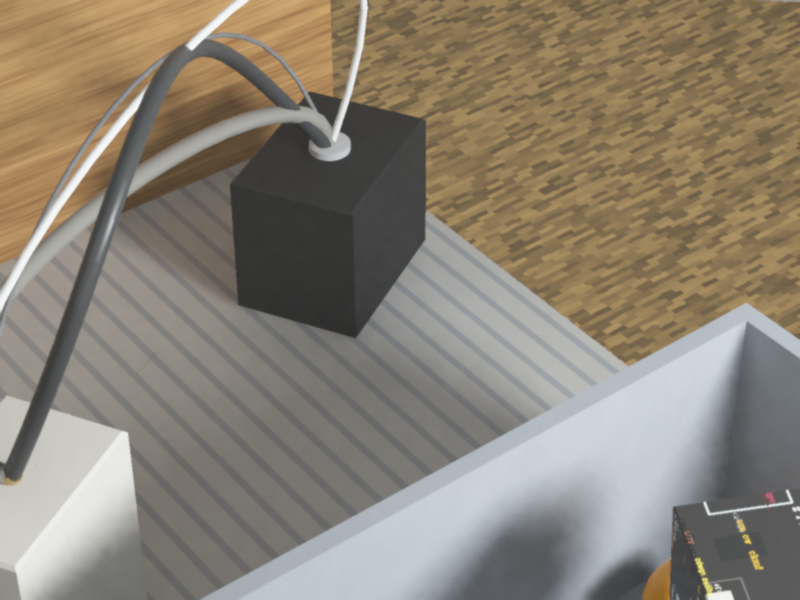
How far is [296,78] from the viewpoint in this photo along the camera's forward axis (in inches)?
52.82

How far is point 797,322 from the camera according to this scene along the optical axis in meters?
2.84

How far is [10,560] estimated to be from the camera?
1.02 m

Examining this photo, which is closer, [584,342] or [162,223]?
[584,342]

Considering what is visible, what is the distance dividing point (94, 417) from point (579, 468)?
0.37 meters

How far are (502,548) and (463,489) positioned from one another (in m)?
0.07

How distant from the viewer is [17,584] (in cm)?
102.5

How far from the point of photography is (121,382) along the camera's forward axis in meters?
1.35

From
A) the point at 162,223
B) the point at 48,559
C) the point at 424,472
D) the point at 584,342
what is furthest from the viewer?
the point at 162,223

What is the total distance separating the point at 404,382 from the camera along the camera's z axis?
4.415 ft

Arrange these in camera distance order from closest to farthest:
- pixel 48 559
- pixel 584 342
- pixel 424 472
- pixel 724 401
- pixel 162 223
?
pixel 48 559 < pixel 724 401 < pixel 424 472 < pixel 584 342 < pixel 162 223

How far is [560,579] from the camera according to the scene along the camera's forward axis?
114.4cm

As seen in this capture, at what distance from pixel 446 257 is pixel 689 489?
0.33 meters

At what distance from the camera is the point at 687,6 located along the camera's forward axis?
11.426ft

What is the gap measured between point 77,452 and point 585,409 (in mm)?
266

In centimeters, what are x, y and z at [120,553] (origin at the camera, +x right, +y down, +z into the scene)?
(-15.2, 13.8, 112.8)

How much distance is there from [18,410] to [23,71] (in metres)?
0.34

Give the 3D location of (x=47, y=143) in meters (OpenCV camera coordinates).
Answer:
(-0.241, -0.107, 1.415)

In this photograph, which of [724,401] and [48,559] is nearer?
[48,559]

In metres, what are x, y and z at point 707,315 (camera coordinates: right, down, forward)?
(0.423, 0.021, 2.849)

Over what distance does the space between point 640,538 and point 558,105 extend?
212.7 cm

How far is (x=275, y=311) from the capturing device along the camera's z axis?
54.86 inches

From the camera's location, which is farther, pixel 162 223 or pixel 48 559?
pixel 162 223
